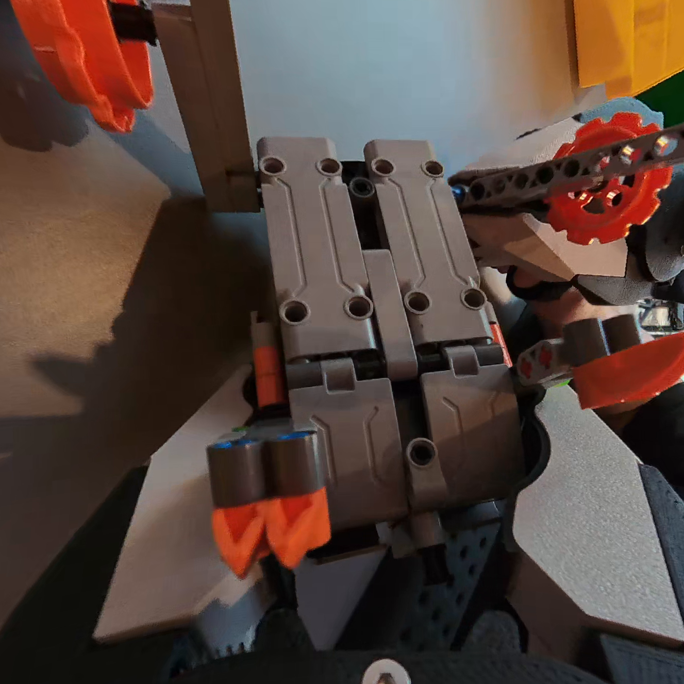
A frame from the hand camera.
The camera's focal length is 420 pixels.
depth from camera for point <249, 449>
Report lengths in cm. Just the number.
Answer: 6.4
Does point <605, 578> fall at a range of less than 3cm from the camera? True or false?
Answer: False.
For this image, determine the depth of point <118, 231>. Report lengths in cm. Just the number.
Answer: 13.2
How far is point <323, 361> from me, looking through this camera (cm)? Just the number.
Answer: 10.2
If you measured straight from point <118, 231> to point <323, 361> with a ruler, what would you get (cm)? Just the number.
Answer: 7.3
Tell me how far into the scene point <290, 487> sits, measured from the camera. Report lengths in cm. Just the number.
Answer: 6.2
